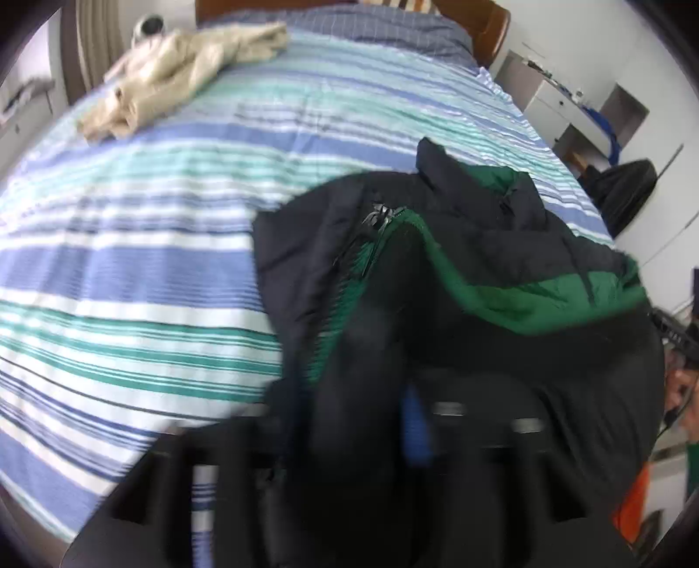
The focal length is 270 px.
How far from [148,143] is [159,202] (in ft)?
0.435

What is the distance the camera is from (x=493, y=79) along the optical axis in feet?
2.860

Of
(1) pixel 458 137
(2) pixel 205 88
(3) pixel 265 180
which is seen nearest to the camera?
(3) pixel 265 180

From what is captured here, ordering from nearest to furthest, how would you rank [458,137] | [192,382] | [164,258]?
[192,382] → [164,258] → [458,137]

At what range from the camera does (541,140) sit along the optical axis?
59.5cm

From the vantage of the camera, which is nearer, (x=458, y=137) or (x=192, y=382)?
(x=192, y=382)

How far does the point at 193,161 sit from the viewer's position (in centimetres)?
24.5

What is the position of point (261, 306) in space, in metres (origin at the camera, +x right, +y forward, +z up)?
(-0.064, 0.194, -0.012)

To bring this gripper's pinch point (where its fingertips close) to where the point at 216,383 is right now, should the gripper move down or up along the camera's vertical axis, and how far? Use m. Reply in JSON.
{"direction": "down", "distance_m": 0.028}

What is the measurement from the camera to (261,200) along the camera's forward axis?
243 millimetres

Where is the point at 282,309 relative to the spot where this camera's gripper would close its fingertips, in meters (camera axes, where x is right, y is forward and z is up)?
(-0.045, 0.054, 0.021)

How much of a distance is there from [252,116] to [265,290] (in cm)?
28.4

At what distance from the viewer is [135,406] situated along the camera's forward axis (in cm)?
13.4

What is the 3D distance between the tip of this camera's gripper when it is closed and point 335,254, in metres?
0.083

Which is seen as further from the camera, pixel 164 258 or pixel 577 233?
pixel 577 233

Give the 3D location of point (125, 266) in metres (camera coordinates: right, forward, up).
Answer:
(-0.194, 0.178, 0.021)

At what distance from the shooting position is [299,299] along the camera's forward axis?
18.0 centimetres

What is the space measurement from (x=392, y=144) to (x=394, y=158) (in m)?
0.042

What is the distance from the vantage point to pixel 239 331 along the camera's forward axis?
181mm

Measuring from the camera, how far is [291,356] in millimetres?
169

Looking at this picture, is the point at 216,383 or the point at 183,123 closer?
the point at 216,383

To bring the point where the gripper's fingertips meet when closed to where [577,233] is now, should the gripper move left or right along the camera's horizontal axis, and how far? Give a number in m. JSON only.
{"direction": "right", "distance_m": 0.466}

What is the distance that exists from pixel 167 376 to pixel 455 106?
0.792m

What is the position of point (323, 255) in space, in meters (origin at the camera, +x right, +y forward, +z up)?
(-0.016, 0.186, 0.024)

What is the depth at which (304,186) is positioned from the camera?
0.267 m

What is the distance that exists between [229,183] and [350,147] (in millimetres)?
170

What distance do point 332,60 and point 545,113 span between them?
4.825 feet
